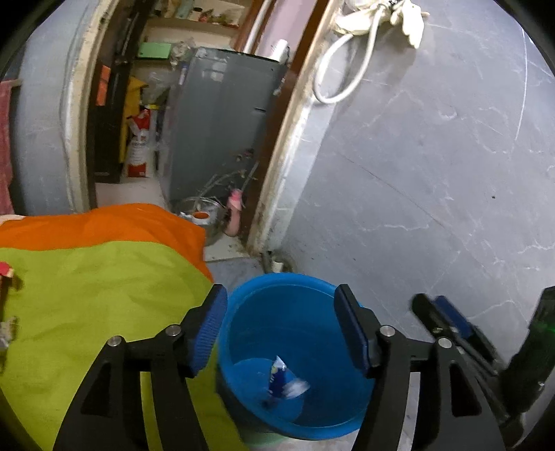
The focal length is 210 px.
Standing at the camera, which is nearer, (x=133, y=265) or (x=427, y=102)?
(x=133, y=265)

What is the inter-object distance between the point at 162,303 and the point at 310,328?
32.1 cm

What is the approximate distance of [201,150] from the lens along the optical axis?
2.938ft

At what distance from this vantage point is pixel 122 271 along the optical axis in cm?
14.1

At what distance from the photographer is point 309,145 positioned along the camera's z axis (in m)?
0.727

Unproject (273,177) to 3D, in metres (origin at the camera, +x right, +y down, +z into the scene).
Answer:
(-0.019, -0.213, 0.785)

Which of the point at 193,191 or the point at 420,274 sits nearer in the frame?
the point at 420,274

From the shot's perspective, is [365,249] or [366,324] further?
[365,249]

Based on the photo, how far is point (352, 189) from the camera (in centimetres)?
64.6

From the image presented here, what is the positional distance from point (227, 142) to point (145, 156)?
69.4cm

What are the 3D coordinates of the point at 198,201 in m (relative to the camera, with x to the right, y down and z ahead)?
(-0.377, -0.155, 0.943)

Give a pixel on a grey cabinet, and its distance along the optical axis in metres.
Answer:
(222, 121), 0.866 metres

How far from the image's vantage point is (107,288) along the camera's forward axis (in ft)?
0.402

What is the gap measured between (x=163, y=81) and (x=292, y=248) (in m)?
1.373

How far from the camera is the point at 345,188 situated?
66.7 centimetres

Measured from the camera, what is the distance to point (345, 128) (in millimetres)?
634

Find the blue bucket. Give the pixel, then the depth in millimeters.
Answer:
(295, 312), 380 millimeters

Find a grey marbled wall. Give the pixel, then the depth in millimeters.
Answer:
(434, 156), 405 millimeters

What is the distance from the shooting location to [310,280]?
0.359 meters

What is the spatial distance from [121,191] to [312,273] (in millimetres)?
1206
